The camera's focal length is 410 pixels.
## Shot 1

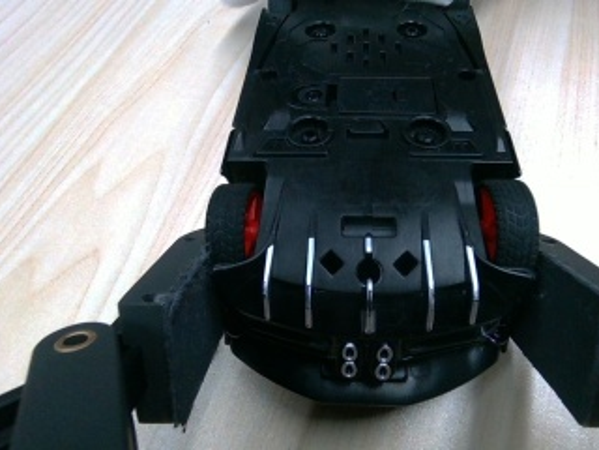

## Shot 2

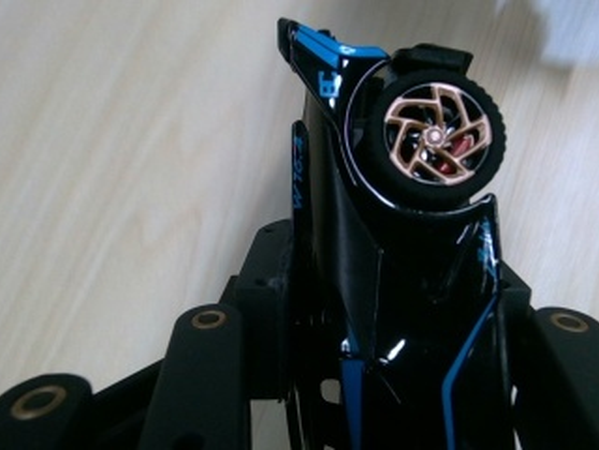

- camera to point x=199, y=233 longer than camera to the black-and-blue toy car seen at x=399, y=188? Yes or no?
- Yes.
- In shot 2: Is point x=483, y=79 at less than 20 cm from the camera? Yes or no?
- Yes.
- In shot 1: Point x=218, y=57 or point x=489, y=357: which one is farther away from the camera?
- Farther: point x=218, y=57
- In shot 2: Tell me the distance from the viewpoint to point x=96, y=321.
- Approximately 14.8 cm.
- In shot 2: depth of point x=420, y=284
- It's 7.0 cm away.
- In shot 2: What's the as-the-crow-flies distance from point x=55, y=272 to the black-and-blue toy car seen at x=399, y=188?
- It comes to 14.3 cm.
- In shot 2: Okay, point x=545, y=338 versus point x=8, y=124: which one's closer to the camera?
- Point x=545, y=338 sits closer.
